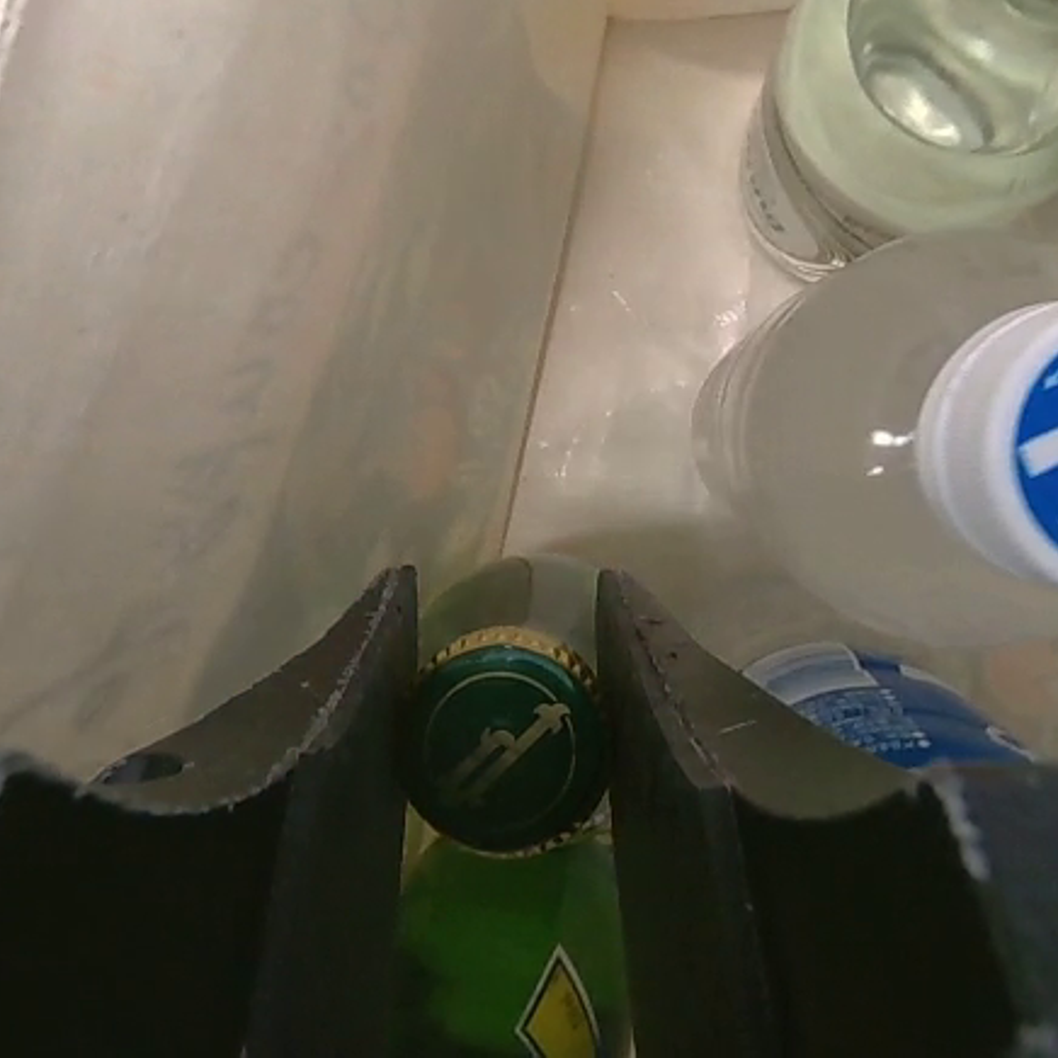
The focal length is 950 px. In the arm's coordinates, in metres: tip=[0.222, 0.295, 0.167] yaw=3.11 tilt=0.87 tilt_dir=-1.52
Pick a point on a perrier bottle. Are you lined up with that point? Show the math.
Perrier bottle: at (508, 923)
Spot straight below the gripper: (508, 589)
Gap right in the picture ≈ -0.009 m
Gap up in the picture ≈ -0.087 m
Picture right, in the arm's axes = (cos(yaw), sin(yaw)) = (cos(3.11), sin(3.11)) = (-1.000, 0.032)
Picture up, in the arm's axes = (-sin(yaw), cos(yaw)) = (-0.032, -1.000)
Move = gap right × picture right + gap up × picture up = -0.009 × (-1.000, 0.032) + (-0.087) × (-0.032, -1.000) = (0.012, 0.087) m
New position = tip + move = (0.222, 0.295) + (0.012, 0.087) = (0.234, 0.382) m
Length of the move = √(0.012² + 0.087²) = 0.088 m
Lined up (within 0.02 m)? 0.088 ≥ 0.02, so no
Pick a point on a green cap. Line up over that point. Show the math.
Green cap: at (501, 741)
Spot straight below the gripper: (508, 589)
Gap right in the picture ≈ 0.001 m
Gap up in the picture ≈ -0.015 m
Picture right, in the arm's axes = (cos(yaw), sin(yaw)) = (cos(3.11), sin(3.11)) = (-1.000, 0.032)
Picture up, in the arm's axes = (-sin(yaw), cos(yaw)) = (-0.032, -1.000)
Move = gap right × picture right + gap up × picture up = 0.001 × (-1.000, 0.032) + (-0.015) × (-0.032, -1.000) = (-0.001, 0.015) m
New position = tip + move = (0.222, 0.295) + (-0.001, 0.015) = (0.221, 0.310) m
Length of the move = √((-0.001)² + 0.015²) = 0.015 m
Lined up before the move (within 0.02 m)? 0.015 < 0.02, so yes
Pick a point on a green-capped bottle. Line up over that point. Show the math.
Green-capped bottle: at (959, 64)
Spot straight below the gripper: (508, 589)
Gap right in the picture ≈ 0.069 m
Gap up in the picture ≈ 0.081 m
Picture right, in the arm's axes = (cos(yaw), sin(yaw)) = (cos(3.11), sin(3.11)) = (-1.000, 0.032)
Picture up, in the arm's axes = (-sin(yaw), cos(yaw)) = (-0.032, -1.000)
Move = gap right × picture right + gap up × picture up = 0.069 × (-1.000, 0.032) + 0.081 × (-0.032, -1.000) = (-0.072, -0.079) m
New position = tip + move = (0.222, 0.295) + (-0.072, -0.079) = (0.150, 0.216) m
Length of the move = √((-0.072)² + (-0.079)²) = 0.107 m
Lined up before the move (within 0.02 m)? 0.107 ≥ 0.02, so no
